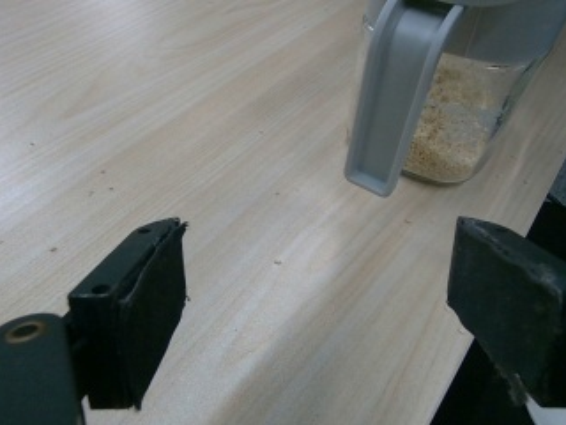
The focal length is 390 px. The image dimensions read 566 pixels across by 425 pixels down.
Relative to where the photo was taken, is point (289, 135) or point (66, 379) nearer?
point (66, 379)

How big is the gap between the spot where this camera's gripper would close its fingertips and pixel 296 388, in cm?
6.1

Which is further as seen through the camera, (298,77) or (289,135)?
(298,77)

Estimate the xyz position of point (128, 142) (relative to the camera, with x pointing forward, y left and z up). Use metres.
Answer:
(0.217, 0.087, 0.039)

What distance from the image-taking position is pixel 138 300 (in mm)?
71

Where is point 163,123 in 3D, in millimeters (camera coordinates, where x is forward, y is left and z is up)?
(227, 70, 53)

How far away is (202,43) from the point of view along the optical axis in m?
0.28

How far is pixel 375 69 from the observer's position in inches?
5.10

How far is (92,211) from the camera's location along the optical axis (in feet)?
0.61

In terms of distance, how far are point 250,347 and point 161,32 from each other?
25.1 cm

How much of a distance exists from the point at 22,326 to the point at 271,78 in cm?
22.0

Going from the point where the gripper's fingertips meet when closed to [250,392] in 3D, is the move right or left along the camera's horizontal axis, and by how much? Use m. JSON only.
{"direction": "left", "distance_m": 0.022}

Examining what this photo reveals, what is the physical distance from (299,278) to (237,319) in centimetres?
3.1

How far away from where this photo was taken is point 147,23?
30.1 centimetres

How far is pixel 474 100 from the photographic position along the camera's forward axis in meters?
0.15

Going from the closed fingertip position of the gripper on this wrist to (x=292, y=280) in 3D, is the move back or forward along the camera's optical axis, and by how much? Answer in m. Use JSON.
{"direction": "forward", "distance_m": 0.050}

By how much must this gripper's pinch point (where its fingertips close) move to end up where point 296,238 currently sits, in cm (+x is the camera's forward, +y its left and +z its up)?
(6.3, 0.5, -0.4)

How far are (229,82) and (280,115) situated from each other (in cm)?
4.8

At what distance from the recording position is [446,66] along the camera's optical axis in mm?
141

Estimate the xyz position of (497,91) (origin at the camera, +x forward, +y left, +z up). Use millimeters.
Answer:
(148, -84, 47)

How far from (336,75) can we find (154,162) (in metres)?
0.13

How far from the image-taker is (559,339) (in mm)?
65

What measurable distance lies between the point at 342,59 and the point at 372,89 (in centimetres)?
14.8

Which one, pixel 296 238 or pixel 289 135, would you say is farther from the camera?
pixel 289 135

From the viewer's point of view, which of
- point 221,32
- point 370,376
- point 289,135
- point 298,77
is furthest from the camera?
point 221,32

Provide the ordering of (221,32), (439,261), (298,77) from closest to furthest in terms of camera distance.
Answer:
(439,261), (298,77), (221,32)

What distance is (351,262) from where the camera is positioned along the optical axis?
0.552 ft
